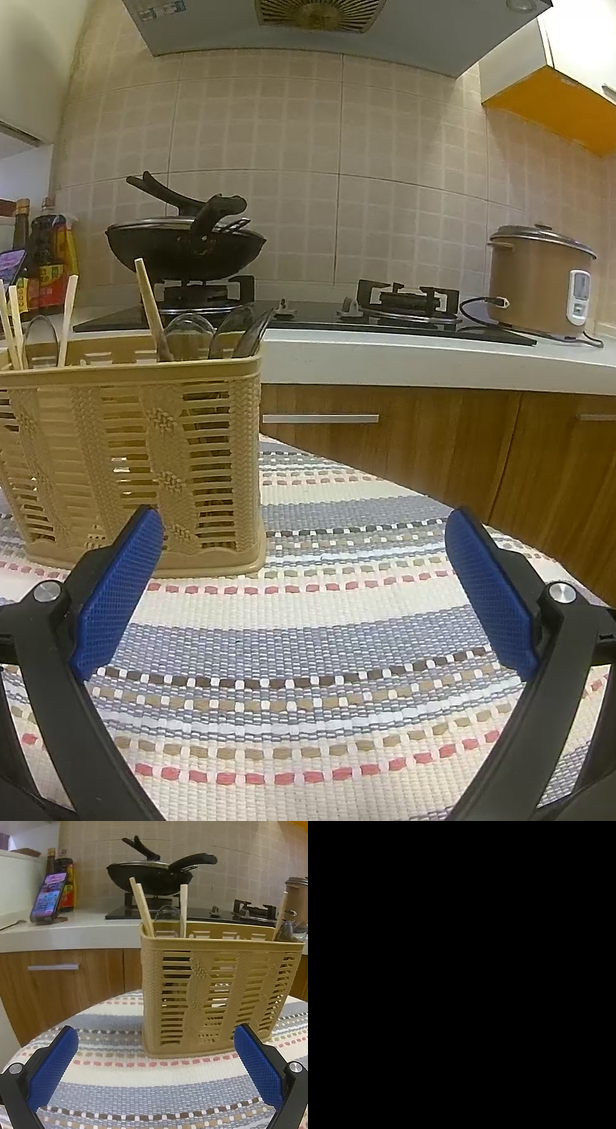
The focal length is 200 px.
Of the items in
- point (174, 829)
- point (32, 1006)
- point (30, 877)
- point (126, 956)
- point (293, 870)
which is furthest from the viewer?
point (293, 870)

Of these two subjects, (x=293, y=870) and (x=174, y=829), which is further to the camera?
(x=293, y=870)

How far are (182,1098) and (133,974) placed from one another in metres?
0.32

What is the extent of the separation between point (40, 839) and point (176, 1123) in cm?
119.6

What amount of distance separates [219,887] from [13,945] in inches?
37.95

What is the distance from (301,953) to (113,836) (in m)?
0.98

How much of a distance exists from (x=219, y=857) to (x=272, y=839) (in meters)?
0.42

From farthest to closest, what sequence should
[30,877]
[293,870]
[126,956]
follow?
[293,870], [30,877], [126,956]

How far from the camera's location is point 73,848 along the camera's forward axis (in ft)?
2.58

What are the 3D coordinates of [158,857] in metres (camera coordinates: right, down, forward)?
(0.016, -0.432, 0.626)

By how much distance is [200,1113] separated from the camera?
0.497ft

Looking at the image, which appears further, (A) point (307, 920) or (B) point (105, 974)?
(A) point (307, 920)

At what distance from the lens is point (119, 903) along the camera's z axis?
3.062ft

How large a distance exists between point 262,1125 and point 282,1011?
226mm

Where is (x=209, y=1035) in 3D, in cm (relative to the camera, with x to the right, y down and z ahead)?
(6.3, 6.9, 21.0)

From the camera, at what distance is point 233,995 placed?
0.615 feet

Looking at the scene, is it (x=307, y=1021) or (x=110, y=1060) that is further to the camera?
(x=307, y=1021)

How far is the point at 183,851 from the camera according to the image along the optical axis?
2.753 feet

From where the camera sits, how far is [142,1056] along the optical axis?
0.22m

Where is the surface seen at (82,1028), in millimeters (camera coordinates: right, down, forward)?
(-103, 77, 260)

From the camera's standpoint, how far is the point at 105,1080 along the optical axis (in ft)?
0.61

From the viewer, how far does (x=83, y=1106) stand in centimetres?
15.4

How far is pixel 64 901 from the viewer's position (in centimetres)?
71.4
